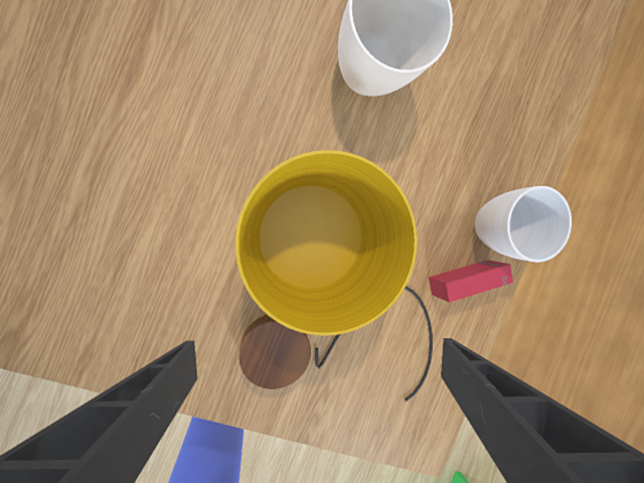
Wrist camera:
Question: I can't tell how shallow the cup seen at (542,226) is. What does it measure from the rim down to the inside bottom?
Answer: ~5 cm.

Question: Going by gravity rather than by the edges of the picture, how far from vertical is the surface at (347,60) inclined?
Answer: ~6°.

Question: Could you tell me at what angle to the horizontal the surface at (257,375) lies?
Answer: ~0°.

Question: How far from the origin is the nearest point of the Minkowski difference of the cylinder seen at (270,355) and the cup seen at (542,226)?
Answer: ~19 cm.

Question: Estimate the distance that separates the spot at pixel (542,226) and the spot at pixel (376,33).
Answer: ~24 cm.

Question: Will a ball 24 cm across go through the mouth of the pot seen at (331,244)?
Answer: No.

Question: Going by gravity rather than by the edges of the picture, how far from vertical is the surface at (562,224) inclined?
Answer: ~1°.

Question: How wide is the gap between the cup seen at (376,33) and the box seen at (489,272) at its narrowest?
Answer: ~17 cm.

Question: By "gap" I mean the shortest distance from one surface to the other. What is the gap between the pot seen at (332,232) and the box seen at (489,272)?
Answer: ~7 cm.

